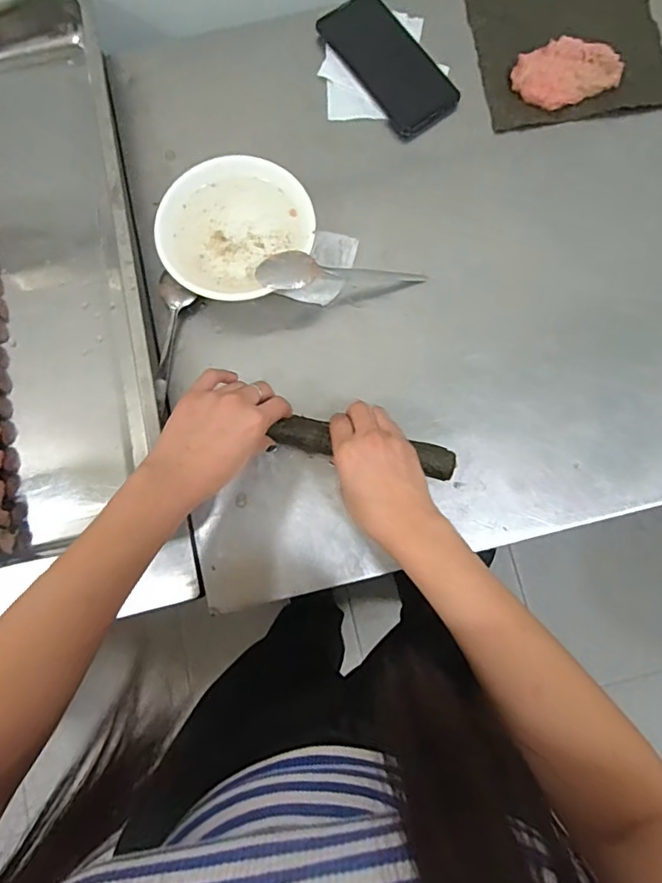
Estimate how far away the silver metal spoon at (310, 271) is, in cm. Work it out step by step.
Edge pixels: (258, 282), (422, 275)
Real size parallel to the image plane ≈ 15.8 cm
Size in pixels = √((422 - 258)² + (282 - 275)²) = 164 px
Focal length ≈ 530 px
Depth = focal length × real size / size in pixels = 530 × 15.8 / 164 = 51.1 cm
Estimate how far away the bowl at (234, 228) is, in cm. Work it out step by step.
Edge pixels: (153, 228), (316, 228)
Real size parallel to the image plane ≈ 15.7 cm
Size in pixels = 316 - 153 = 163 px
Depth = focal length × real size / size in pixels = 530 × 15.7 / 163 = 51.0 cm
